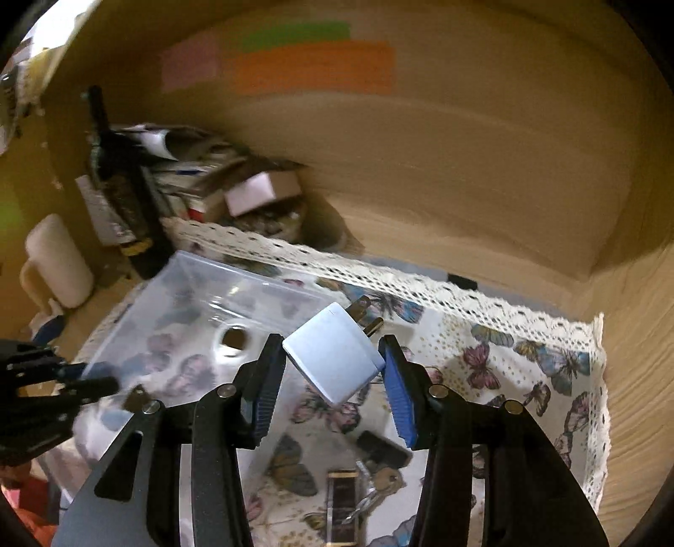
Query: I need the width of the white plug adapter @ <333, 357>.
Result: Roughly 0.031 meters.
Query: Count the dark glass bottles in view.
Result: There is one dark glass bottle.
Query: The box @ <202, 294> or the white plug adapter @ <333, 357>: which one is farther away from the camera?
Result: The box.
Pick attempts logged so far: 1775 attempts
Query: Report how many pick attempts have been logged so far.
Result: 1775 attempts have been logged so far.
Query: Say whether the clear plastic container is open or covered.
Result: Open
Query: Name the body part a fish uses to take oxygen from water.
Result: Its gills
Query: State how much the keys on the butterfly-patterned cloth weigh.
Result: I can't tell how much the keys weigh from a photo.
